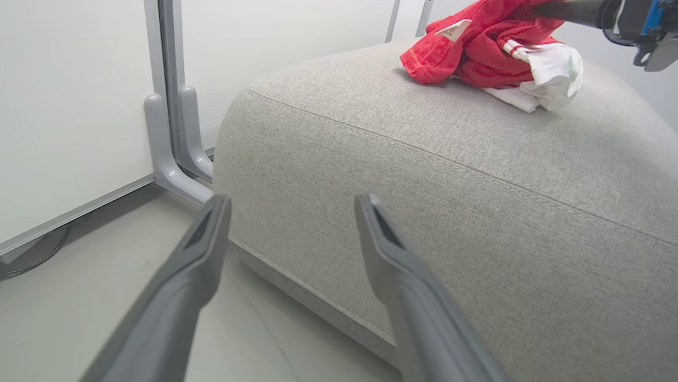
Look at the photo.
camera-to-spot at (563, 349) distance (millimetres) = 278
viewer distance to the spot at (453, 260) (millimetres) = 299
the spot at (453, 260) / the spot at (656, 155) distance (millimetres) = 216
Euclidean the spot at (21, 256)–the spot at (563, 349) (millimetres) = 751
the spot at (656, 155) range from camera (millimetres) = 321
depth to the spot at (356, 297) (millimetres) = 380
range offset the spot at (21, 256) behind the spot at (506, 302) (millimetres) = 205
